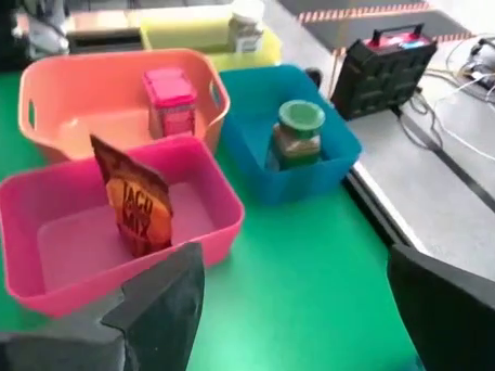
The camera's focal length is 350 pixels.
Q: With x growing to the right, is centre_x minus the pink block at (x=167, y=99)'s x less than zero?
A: No
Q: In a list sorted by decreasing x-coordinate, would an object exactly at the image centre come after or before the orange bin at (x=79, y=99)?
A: Before
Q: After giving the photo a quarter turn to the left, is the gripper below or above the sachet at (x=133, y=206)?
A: Above
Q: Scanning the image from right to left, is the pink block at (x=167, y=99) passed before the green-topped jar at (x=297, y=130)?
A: No
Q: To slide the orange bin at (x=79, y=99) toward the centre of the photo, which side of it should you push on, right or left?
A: Left
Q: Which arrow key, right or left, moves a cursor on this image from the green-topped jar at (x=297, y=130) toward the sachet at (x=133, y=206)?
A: Left
